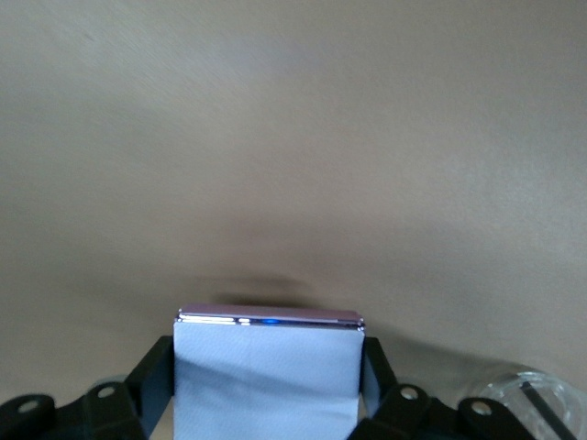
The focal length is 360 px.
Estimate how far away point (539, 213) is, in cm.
17.5
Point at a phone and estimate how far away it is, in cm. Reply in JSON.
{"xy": [263, 371], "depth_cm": 13.6}
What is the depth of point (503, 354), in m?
0.19
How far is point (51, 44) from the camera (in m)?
0.15
